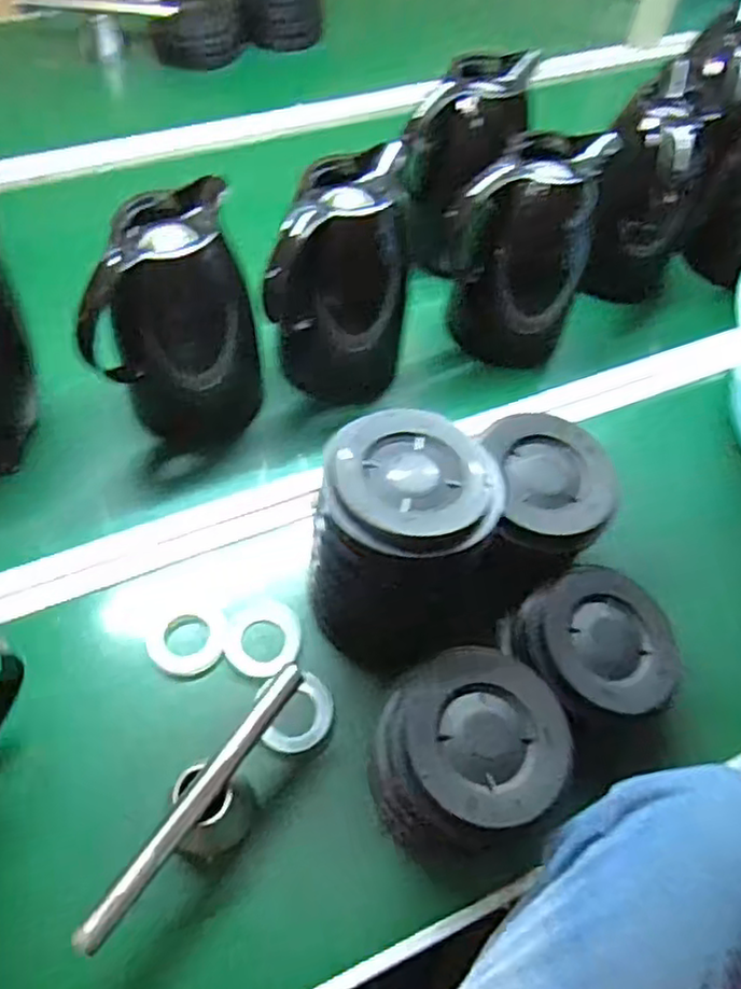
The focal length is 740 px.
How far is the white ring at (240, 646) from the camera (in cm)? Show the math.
Edges: (266, 600), (266, 679)
Physical size ≈ 6.2 cm
Size in pixels = 679 − 600 = 79 px
Depth = focal length × physical size ÷ size in pixels = 740 × 6.2 ÷ 79 = 58.1 cm
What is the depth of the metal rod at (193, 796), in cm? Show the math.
Edges: (298, 667), (80, 954)
Physical size ≈ 22.9 cm
Size in pixels = √((298 − 80)² + (954 − 667)²) = 360 px
Depth = focal length × physical size ÷ size in pixels = 740 × 22.9 ÷ 360 = 47.1 cm
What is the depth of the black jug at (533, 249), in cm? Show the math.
Edges: (547, 131), (487, 365)
Physical size ≈ 23.5 cm
Size in pixels = √((547 − 487)² + (365 − 131)²) = 242 px
Depth = focal length × physical size ÷ size in pixels = 740 × 23.5 ÷ 242 = 71.9 cm
